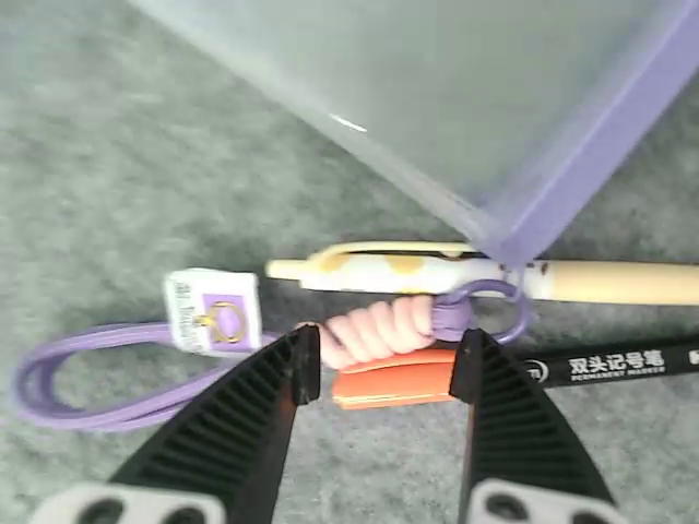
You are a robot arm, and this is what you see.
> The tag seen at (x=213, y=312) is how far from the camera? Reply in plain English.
The tag seen at (x=213, y=312) sits about 16.6 cm away.
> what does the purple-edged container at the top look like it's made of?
it looks like it's made of plastic.
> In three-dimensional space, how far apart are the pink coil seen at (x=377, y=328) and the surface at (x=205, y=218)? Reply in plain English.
My estimate is 6.7 cm.
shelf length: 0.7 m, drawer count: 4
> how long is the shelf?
0.7 m
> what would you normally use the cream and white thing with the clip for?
it's a pen, so it's for writing.
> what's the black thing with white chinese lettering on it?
it's a permanent marker.
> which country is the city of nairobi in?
kenya
